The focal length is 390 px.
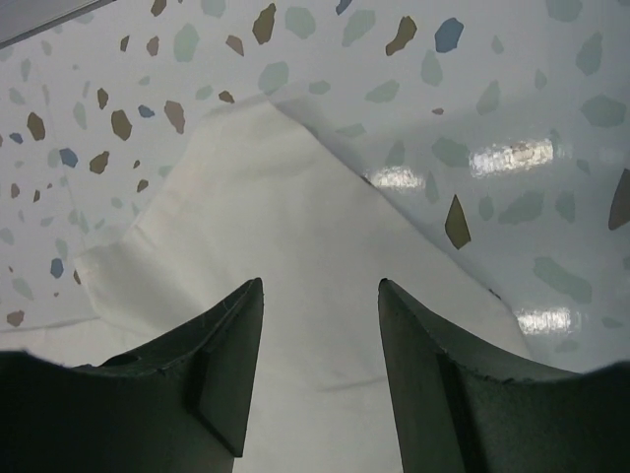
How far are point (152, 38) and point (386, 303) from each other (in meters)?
0.21

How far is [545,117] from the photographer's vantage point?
178mm

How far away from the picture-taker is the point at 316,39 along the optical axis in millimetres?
200

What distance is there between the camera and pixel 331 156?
0.21 metres

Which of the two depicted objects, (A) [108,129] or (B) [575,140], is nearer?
(B) [575,140]

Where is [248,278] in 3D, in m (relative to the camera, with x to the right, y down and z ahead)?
(-0.045, 0.022, 0.235)

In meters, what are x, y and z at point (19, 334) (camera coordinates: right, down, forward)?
(-0.237, 0.072, 0.299)

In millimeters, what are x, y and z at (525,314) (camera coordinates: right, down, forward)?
(103, 37, 196)

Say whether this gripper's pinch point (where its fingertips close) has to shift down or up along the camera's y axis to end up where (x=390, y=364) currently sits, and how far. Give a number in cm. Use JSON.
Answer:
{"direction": "down", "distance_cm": 2.2}

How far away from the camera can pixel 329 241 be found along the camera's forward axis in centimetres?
21.7

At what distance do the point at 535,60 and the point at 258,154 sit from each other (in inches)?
5.69

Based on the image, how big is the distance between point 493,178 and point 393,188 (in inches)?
1.93

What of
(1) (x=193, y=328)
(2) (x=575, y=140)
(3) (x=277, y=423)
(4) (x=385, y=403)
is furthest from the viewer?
(3) (x=277, y=423)

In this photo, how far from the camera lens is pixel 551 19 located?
0.17 metres

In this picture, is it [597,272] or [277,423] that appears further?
[277,423]

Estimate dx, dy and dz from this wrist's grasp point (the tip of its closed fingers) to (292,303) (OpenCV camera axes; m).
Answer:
(-0.016, 0.018, 0.080)

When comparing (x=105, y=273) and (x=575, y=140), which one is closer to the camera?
(x=575, y=140)

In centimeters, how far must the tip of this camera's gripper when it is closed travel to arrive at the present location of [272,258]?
8.4

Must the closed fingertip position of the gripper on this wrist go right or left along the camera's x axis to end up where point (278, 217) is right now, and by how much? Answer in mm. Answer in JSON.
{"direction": "left", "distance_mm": 24}

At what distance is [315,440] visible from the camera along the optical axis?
0.795ft

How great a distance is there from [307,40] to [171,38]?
0.271ft

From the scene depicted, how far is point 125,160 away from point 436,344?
232mm

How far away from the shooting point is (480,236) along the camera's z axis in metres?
0.20

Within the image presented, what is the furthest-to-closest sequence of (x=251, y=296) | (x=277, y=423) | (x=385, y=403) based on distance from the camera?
(x=277, y=423) > (x=385, y=403) > (x=251, y=296)

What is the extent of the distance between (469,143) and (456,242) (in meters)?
0.05

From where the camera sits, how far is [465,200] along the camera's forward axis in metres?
0.19

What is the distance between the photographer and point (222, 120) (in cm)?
22.1
